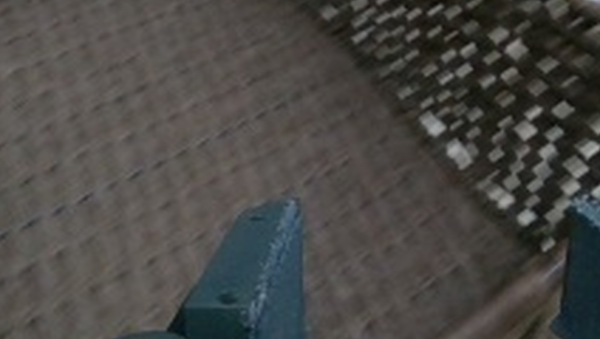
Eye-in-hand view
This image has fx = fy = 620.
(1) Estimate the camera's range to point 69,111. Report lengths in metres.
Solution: Estimated at 0.326 metres.
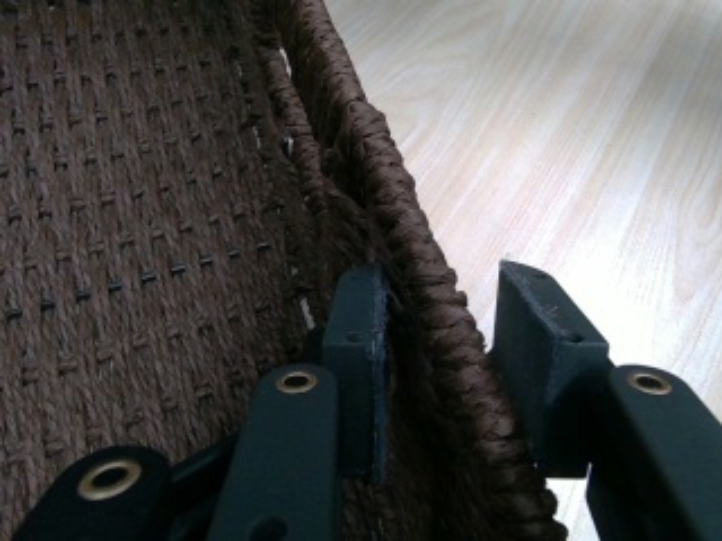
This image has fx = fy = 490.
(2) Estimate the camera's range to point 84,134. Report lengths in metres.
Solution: Estimated at 0.236 metres.
